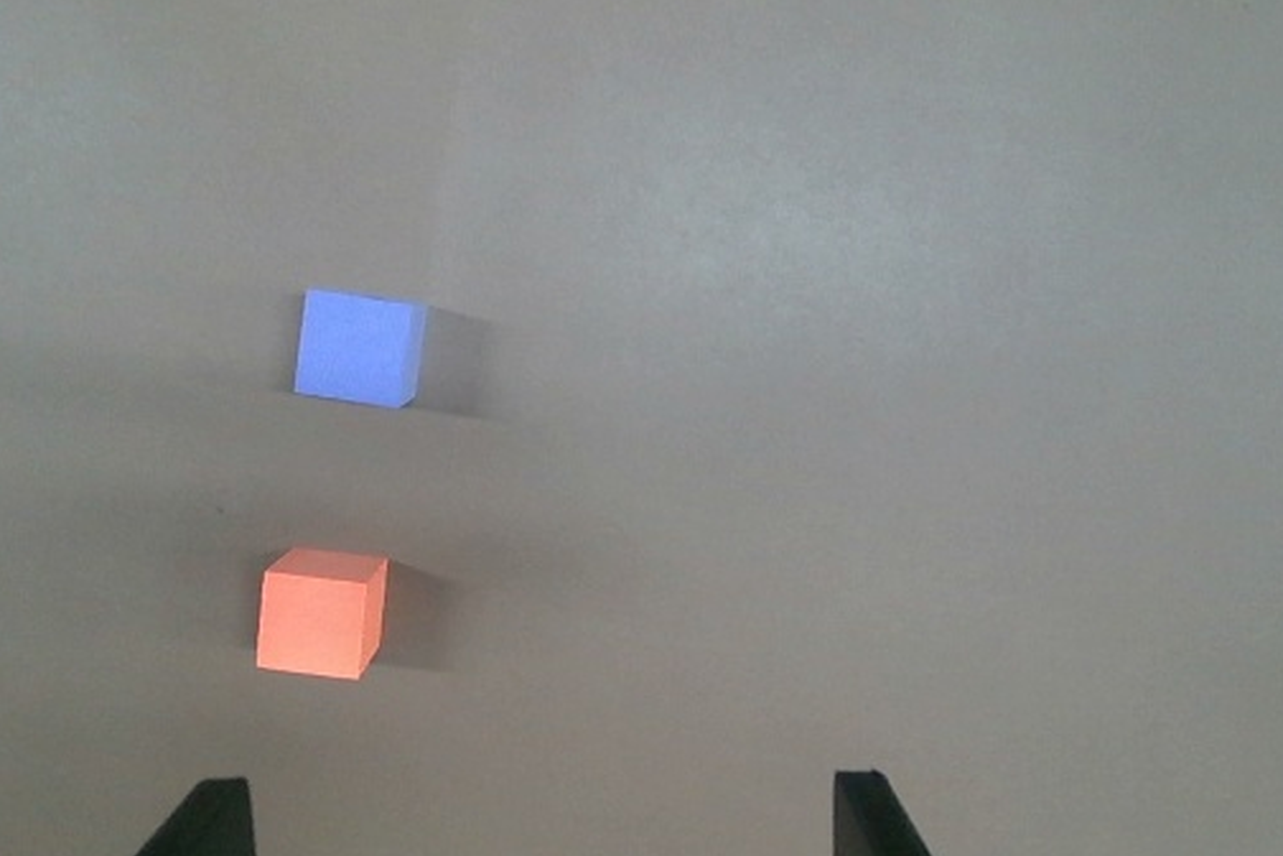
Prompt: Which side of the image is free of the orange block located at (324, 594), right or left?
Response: right

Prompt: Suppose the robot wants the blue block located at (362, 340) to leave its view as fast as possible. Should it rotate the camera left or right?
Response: right

